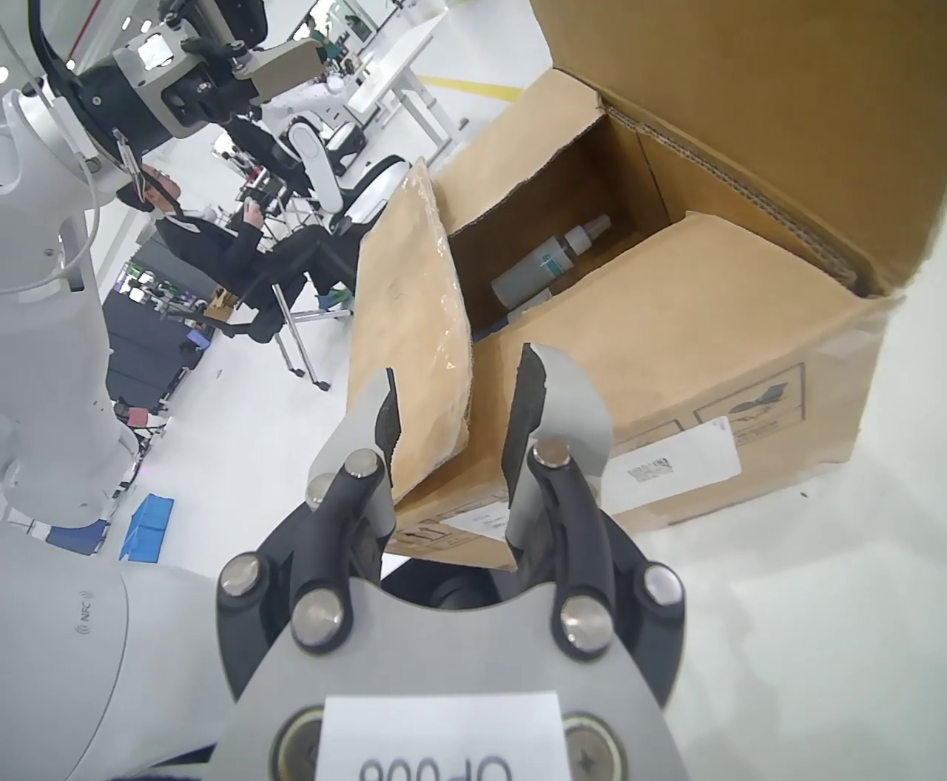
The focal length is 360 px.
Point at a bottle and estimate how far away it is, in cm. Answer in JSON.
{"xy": [557, 253], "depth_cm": 32.1}
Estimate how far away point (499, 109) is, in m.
2.20
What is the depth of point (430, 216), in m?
0.25
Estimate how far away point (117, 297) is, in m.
3.89
